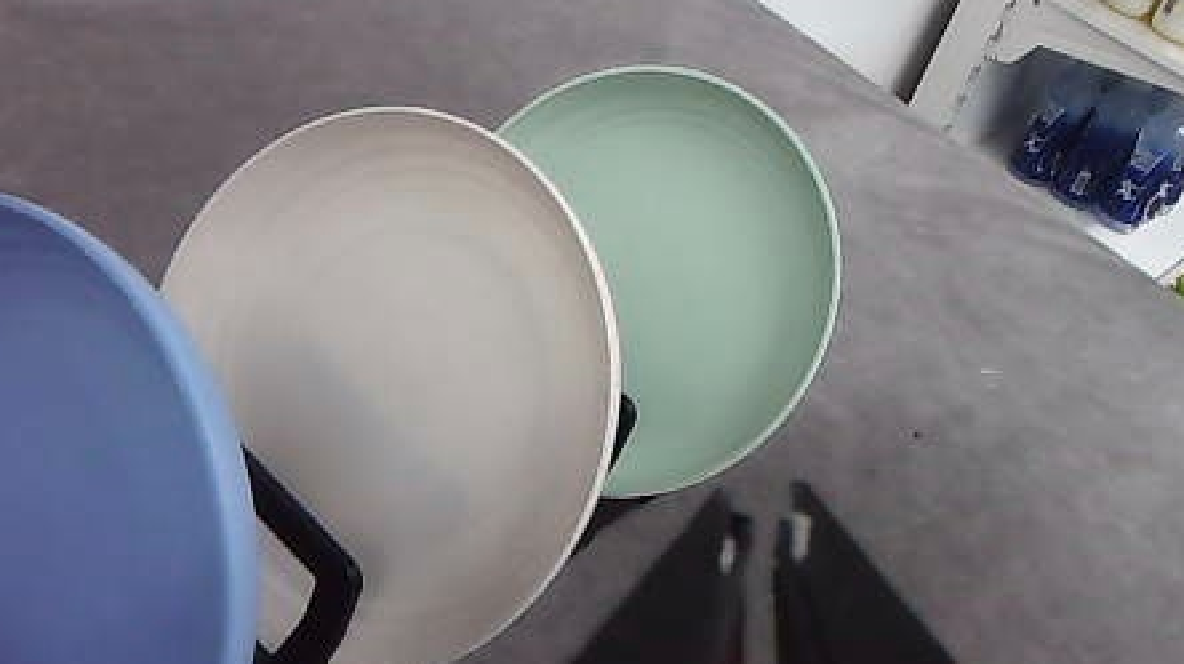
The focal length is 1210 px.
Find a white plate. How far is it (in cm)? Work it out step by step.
Location: (390, 289)
Endpoints: (314, 124), (524, 606)
Span in pixels = sqrt((524 - 314)^2 + (606 - 124)^2) = 526 px
Actual span ≈ 19.3 cm
Distance from the camera = focal length * actual span / span in pixels = 1210 * 19.3 / 526 = 44.4 cm
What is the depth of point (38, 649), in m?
0.346
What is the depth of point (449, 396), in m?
0.454
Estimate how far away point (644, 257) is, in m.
0.583
